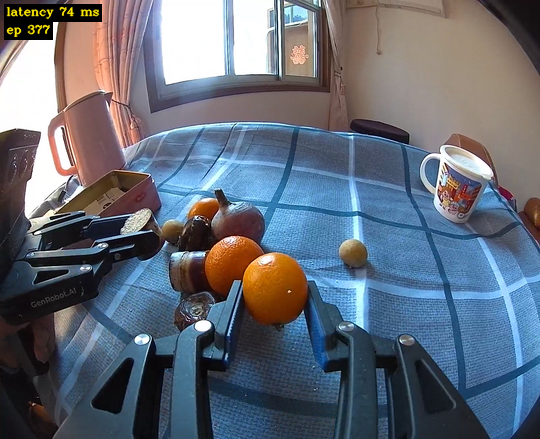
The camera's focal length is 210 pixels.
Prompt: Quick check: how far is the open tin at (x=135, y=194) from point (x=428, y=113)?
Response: about 242.4 cm

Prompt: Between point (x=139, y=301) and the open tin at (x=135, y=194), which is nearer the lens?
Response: point (x=139, y=301)

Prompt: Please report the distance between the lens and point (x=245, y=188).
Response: about 28.9 cm

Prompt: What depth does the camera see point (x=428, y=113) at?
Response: about 138.8 cm

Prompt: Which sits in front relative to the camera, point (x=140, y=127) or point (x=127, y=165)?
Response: point (x=127, y=165)

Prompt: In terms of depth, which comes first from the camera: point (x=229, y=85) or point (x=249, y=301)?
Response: point (x=249, y=301)

